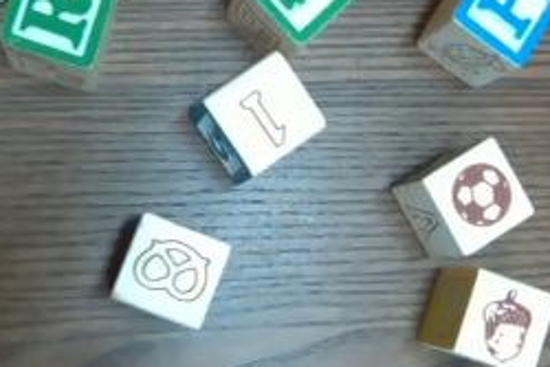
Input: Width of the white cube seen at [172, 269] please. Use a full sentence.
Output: The real-world width of the white cube seen at [172, 269] is close to 3.0cm.
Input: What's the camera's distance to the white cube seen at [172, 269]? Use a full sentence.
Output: The white cube seen at [172, 269] has a depth from the camera of 22.5cm.
